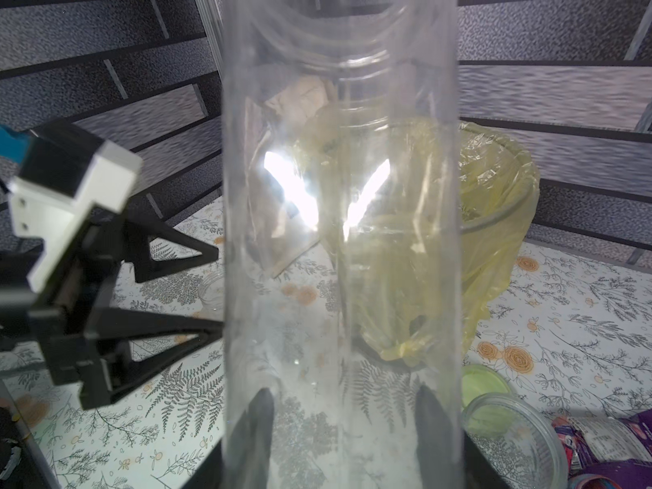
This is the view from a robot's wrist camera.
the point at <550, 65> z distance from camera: 0.432 meters
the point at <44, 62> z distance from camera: 0.537 meters
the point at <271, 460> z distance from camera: 0.055 meters
